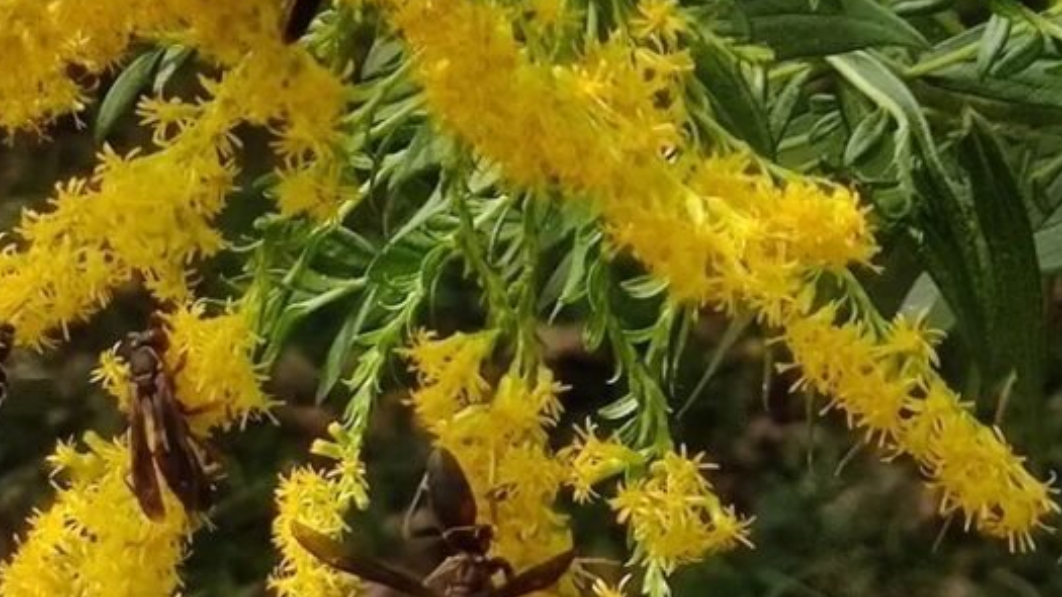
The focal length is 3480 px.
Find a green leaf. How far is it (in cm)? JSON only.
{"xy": [1004, 266], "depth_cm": 35.0}
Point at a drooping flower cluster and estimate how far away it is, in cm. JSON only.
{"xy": [668, 187], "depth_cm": 27.8}
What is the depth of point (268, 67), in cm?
28.5
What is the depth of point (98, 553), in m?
0.32
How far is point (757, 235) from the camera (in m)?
0.28
